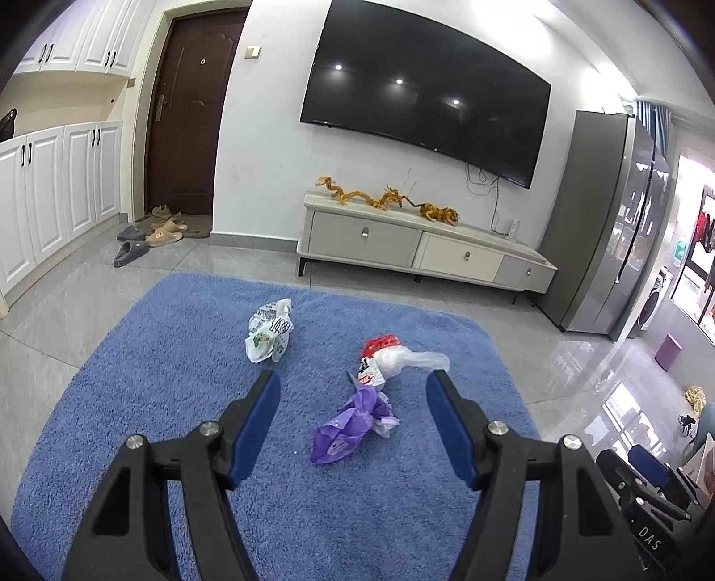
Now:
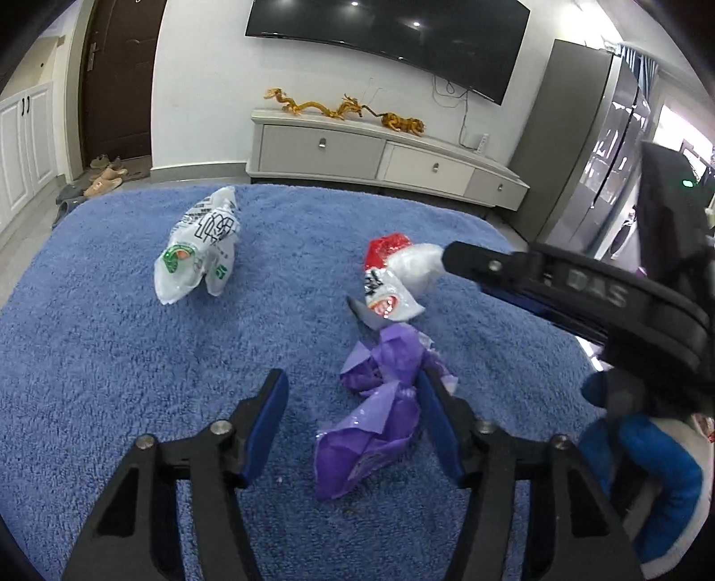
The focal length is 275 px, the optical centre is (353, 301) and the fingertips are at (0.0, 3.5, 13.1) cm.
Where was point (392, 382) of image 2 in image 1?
[354, 410]
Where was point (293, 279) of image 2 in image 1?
[321, 358]
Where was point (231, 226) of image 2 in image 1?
[288, 326]
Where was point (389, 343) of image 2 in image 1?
[358, 395]
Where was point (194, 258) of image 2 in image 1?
[268, 341]
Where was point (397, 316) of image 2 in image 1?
[371, 384]
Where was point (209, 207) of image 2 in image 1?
[275, 309]
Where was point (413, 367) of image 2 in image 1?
[371, 404]
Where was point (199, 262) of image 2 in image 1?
[269, 343]
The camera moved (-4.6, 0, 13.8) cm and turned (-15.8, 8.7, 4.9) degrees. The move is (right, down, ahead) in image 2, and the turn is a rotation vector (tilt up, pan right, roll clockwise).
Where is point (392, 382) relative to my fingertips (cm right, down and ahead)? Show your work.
Same point in image 1: (354, 410)
Lens distortion: small
Without the rotation = (354, 410) rotated by (15.8, -8.7, -4.9) degrees = (319, 331)
Disparity in x = 319 - 392 = -73 px
Pixels from centre = 319 - 353 = -34 px
Depth = (focal length × move right - pixels from centre × move ahead) / disparity = (275 × (-4.6) - (-34) × 13.8) / (-73) = (-1265 - (-469.2)) / (-73) = -795.8 / (-73) = 10.9 cm
Right of the camera = (x - centre x) × depth / focal length = (392 - 353) × 10.9 / 275 = 1.5 cm
Down from the camera = (y - centre y) × depth / focal length = (382 - 301) × 10.9 / 275 = 3.2 cm
Offset = (right, down, depth) - fingertips = (1.5, 3.2, 10.9) - (0.0, 3.5, 13.1) = (1.5, -0.3, -2.2) cm
Between the fingers? yes
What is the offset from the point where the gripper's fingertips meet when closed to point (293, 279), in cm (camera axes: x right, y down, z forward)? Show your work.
Same point in image 1: (321, 358)
Lens distortion: small
Without the rotation = (321, 358) rotated by (15.8, -8.7, -4.9) degrees = (280, 286)
Disparity in x = 280 - 293 = -13 px
Pixels from centre = 280 - 353 = -73 px
Depth = (focal length × move right - pixels from centre × move ahead) / disparity = (275 × (-4.6) - (-73) × 13.8) / (-13) = (-1265 - (-1007.4)) / (-13) = -257.6 / (-13) = 19.8 cm
Right of the camera = (x - centre x) × depth / focal length = (293 - 353) × 19.8 / 275 = -4.3 cm
Down from the camera = (y - centre y) × depth / focal length = (279 - 301) × 19.8 / 275 = -1.6 cm
Offset = (right, down, depth) - fingertips = (-4.3, -1.6, 19.8) - (0.0, 3.5, 13.1) = (-4.3, -5.1, 6.7) cm
Between the fingers? no
